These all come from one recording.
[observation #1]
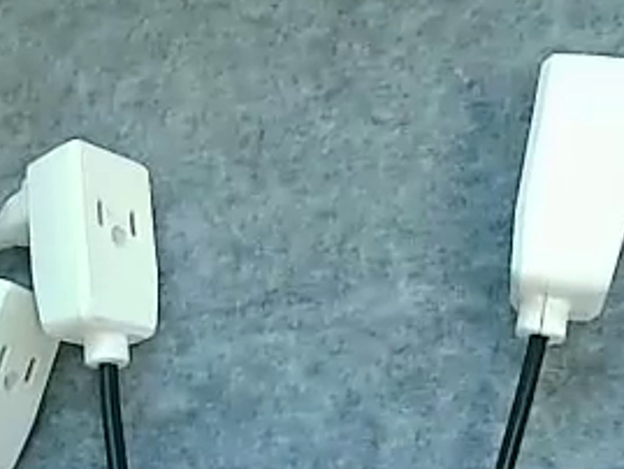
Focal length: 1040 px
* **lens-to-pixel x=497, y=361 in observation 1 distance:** 0.261 m.
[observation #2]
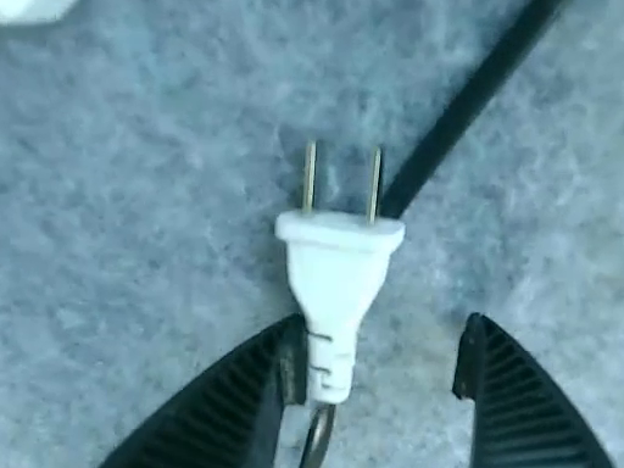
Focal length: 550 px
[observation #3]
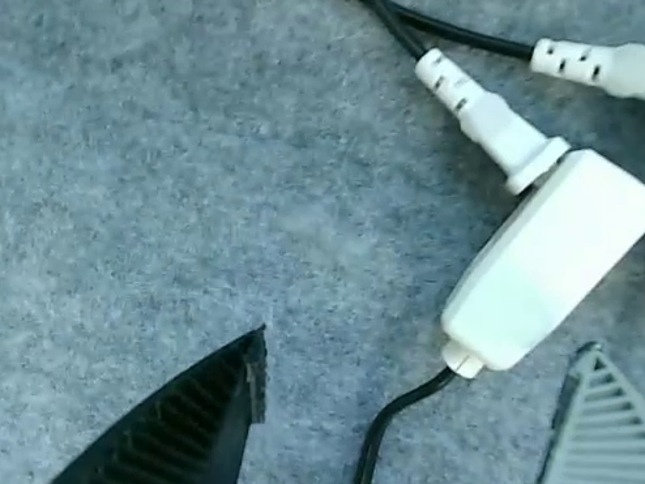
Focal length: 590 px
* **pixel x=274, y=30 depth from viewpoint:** 0.176 m.
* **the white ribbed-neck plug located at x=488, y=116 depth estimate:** 0.148 m.
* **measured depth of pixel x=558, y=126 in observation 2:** 0.107 m.
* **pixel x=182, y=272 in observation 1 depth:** 0.309 m.
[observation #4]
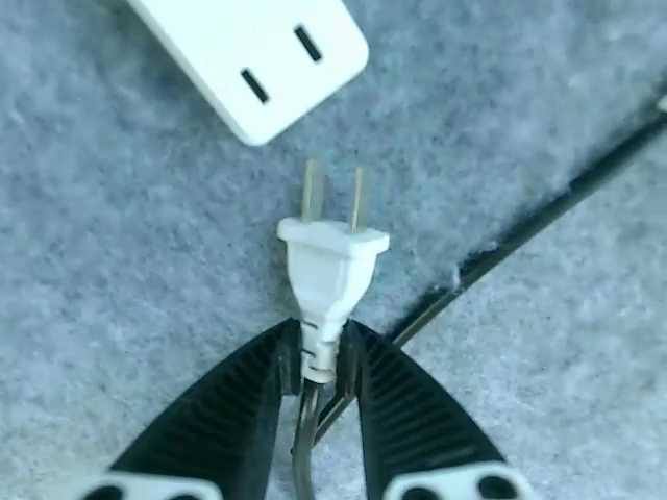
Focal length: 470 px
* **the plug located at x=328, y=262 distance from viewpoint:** 0.105 m.
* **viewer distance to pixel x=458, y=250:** 0.119 m.
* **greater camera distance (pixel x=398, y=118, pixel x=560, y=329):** Pixel x=560, y=329.
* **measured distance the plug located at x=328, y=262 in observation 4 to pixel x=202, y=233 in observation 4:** 0.034 m.
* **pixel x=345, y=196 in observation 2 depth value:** 0.115 m.
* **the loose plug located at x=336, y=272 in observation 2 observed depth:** 0.106 m.
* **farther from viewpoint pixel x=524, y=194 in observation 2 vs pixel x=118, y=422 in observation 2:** Pixel x=118, y=422 in observation 2.
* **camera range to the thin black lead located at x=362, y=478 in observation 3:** 0.177 m.
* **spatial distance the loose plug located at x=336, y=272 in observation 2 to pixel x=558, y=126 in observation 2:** 0.053 m.
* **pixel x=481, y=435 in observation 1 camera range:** 0.254 m.
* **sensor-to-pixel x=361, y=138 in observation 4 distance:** 0.107 m.
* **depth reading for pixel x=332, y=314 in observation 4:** 0.111 m.
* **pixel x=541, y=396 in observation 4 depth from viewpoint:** 0.138 m.
